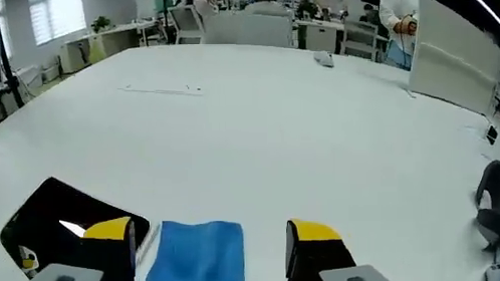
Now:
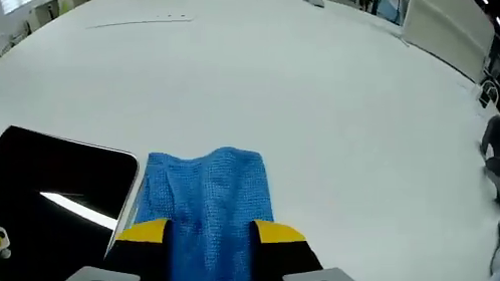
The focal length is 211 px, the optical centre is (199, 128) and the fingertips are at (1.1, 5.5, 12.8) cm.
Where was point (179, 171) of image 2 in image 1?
[182, 234]
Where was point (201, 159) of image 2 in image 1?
[199, 226]
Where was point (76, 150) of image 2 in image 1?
[106, 208]
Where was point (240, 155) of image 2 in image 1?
[227, 226]
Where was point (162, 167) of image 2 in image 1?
[170, 231]
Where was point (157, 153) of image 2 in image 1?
[168, 221]
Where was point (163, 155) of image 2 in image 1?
[172, 222]
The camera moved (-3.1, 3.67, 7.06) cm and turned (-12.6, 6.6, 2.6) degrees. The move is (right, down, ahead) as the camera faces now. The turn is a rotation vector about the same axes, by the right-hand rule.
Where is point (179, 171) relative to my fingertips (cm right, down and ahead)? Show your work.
Same point in image 1: (182, 234)
Lens distortion: too large to triangulate
Estimated depth: about 13.4 cm
Right of the camera = (x - centre x) * depth / focal length = (179 - 199) * 13.4 / 211 = -1.3 cm
Down from the camera = (y - centre y) * depth / focal length = (171 - 128) * 13.4 / 211 = 2.7 cm
From the fingertips = (right, down, depth) - fingertips = (-1.3, 2.7, 13.4) - (1.1, 5.5, 12.8) = (-2.4, -2.8, 0.6) cm
Is that point where the fingertips would close? no
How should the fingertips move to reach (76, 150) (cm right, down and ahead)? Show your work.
Same point in image 1: (106, 208)
Lens distortion: too large to triangulate
Estimated depth: about 16.9 cm
Right of the camera: about -11.3 cm
Down from the camera: about 2.0 cm
From the fingertips = (right, down, depth) - fingertips = (-11.3, 2.0, 16.9) - (1.1, 5.5, 12.8) = (-12.4, -3.5, 4.1) cm
Is that point where the fingertips would close? no
